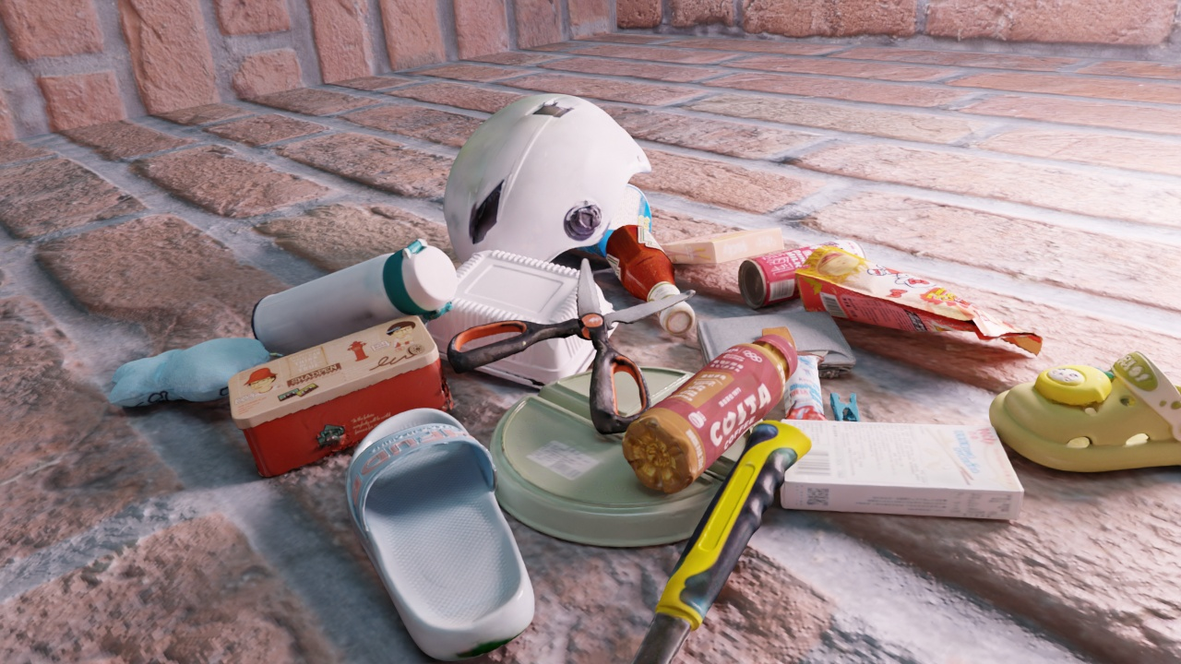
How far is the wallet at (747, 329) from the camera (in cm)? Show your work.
Edge pixels: (696, 329), (852, 350)
Actual span parallel to the image plane: about 14.6 cm
Span in pixels = sqrt((852 - 696)^2 + (350 - 329)^2) = 157 px
Focal length: about 850 px
Depth = focal length * actual span / span in pixels = 850 * 14.6 / 157 = 79.0 cm
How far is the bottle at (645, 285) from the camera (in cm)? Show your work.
Edge pixels: (614, 230), (690, 331)
Actual span parallel to the image plane: about 13.8 cm
Span in pixels = sqrt((690 - 614)^2 + (331 - 230)^2) = 126 px
Depth = focal length * actual span / span in pixels = 850 * 13.8 / 126 = 93.1 cm
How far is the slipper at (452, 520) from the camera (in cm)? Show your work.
Edge pixels: (398, 415), (477, 656)
Actual span parallel to the image plane: about 17.1 cm
Span in pixels = sqrt((477 - 398)^2 + (656 - 415)^2) = 254 px
Depth = focal length * actual span / span in pixels = 850 * 17.1 / 254 = 57.2 cm
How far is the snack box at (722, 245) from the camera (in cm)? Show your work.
Edge pixels: (668, 256), (783, 239)
Actual span parallel to the image plane: about 13.4 cm
Span in pixels = sqrt((783 - 668)^2 + (256 - 239)^2) = 116 px
Depth = focal length * actual span / span in pixels = 850 * 13.4 / 116 = 98.2 cm
